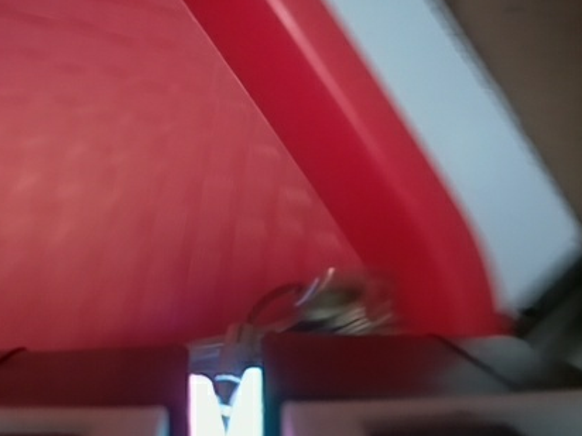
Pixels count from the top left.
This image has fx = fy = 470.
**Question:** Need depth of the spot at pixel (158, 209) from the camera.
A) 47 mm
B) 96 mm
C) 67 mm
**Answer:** B

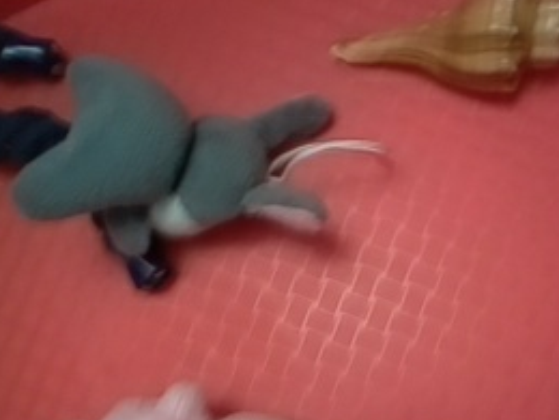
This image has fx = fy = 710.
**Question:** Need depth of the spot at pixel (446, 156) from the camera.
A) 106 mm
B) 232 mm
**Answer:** B

